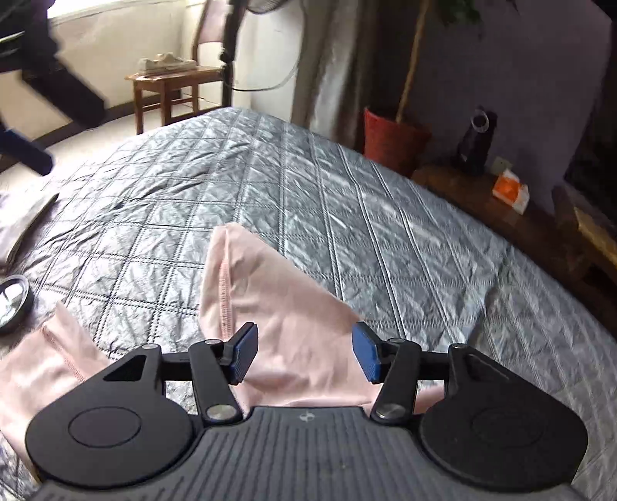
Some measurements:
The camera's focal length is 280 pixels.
> What distance separates the spot at pixel [474, 195] from the camera? Reply in plain English.
About 777 millimeters from the camera.
> Pick the nearer of the spot at pixel [437, 259] and the spot at pixel [517, 336]. Reply in plain English.
It looks like the spot at pixel [517, 336] is nearer.
> Tell me how far into the scene the spot at pixel [88, 221] sits, measured from the camera. Reply in plain English.
Estimated at 339 millimeters.
> what is distance of the spot at pixel [81, 308] to the camera
Reply in plain English.
Roughly 241 millimeters from the viewpoint.
> How much distance separates the camera from the spot at pixel [420, 110]? Reply in plain English.
Estimated at 1080 millimeters.
> Where along the depth axis is the spot at pixel [108, 273], counting from the camera? Reply in plain English.
The camera is 284 millimeters from the spot at pixel [108, 273].
